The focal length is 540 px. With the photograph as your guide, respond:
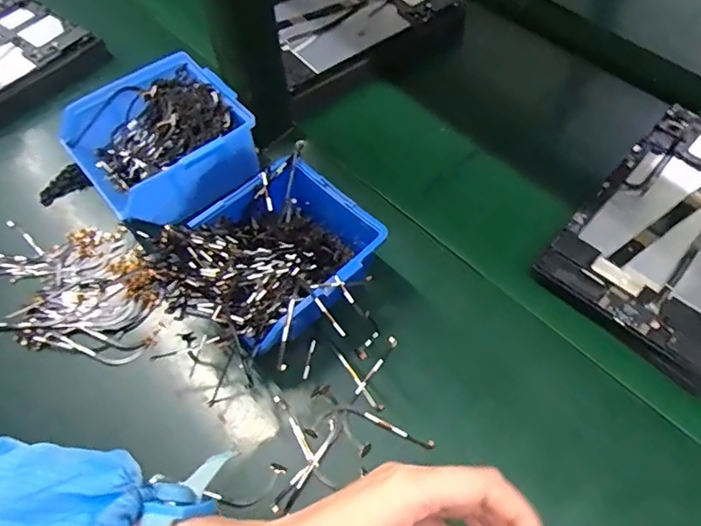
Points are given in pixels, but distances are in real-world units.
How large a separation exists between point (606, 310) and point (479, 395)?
11.2 centimetres

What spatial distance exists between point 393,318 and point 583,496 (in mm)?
178

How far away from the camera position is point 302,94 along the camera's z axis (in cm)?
54.6

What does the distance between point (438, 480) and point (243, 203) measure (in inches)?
10.18

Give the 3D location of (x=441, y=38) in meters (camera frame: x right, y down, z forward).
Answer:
(0.100, -0.246, 0.592)

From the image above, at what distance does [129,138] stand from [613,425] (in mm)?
451

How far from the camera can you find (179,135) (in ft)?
1.511

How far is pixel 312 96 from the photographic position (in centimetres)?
54.9

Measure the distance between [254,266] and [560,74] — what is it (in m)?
0.840

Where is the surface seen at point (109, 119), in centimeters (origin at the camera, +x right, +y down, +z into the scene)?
(-21.4, -12.8, 49.3)

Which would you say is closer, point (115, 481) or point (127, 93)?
point (115, 481)

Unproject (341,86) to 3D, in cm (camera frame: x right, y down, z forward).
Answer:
(-0.8, -18.1, 55.8)

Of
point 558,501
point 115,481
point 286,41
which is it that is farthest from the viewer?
point 286,41

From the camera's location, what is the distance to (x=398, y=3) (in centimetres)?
61.4

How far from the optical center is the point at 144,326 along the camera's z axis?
16.58 inches

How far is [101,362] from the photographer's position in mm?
409

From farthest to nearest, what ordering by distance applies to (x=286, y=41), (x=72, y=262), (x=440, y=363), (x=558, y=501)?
(x=286, y=41) → (x=72, y=262) → (x=440, y=363) → (x=558, y=501)

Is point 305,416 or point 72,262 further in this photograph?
point 72,262

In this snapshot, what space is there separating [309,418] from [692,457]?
0.260 meters

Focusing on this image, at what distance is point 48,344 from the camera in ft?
1.373

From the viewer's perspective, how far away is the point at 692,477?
34.3cm

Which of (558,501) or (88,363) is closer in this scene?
(558,501)

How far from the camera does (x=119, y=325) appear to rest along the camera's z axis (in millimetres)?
422
